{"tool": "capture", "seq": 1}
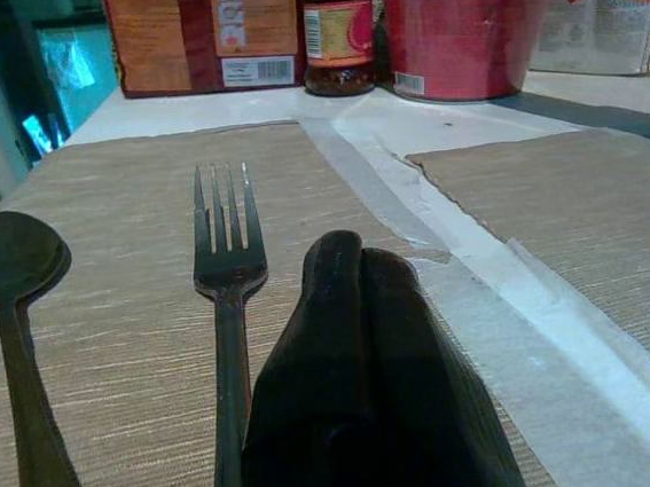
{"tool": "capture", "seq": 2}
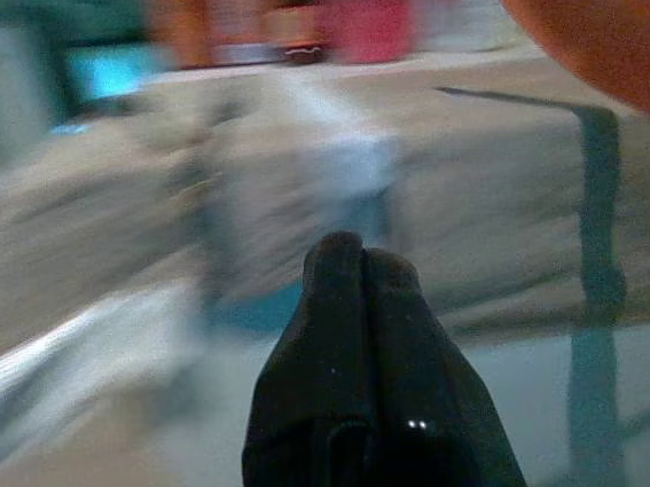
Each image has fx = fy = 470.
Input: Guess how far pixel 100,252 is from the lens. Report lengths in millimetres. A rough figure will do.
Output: 219
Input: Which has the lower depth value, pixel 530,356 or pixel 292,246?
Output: pixel 292,246
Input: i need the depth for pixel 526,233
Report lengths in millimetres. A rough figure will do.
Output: 258
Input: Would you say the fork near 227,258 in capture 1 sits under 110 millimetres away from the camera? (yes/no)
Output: no
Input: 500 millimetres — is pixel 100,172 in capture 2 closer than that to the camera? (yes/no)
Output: yes
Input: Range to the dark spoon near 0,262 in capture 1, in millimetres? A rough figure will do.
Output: 160
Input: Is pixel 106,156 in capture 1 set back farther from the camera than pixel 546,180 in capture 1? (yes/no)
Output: yes
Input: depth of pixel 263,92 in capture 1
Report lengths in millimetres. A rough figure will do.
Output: 422
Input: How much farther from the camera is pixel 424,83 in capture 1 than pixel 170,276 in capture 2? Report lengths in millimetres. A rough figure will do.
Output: 122
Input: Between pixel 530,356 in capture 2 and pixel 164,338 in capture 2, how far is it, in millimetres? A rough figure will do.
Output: 232
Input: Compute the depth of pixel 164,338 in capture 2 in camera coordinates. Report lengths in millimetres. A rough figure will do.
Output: 243
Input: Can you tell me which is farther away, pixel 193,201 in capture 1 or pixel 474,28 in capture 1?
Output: pixel 474,28 in capture 1
